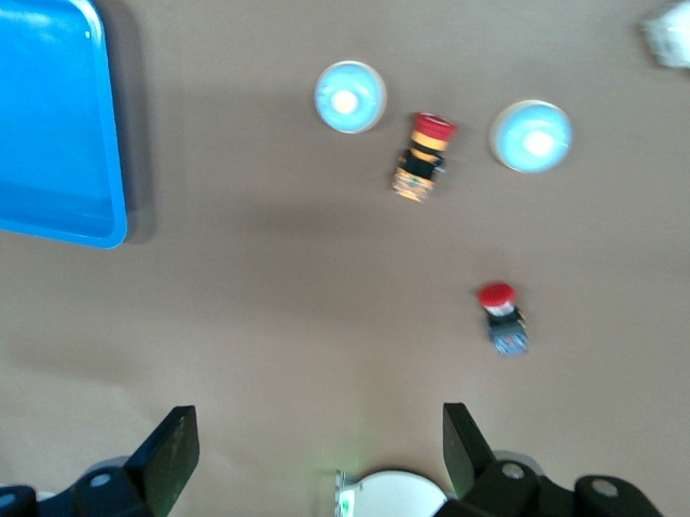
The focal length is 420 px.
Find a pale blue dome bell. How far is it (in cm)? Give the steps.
Pixel: (350, 91)
Endpoints: (350, 61), (350, 133)
Size in the image = 133 - 61 = 72 px
Real size ≈ 6.0 cm
Depth = focal length * real size / size in the image = 420 * 6.0 / 72 = 35.0 cm
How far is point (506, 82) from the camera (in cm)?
37.3
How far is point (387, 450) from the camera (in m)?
0.60
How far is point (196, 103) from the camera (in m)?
0.42
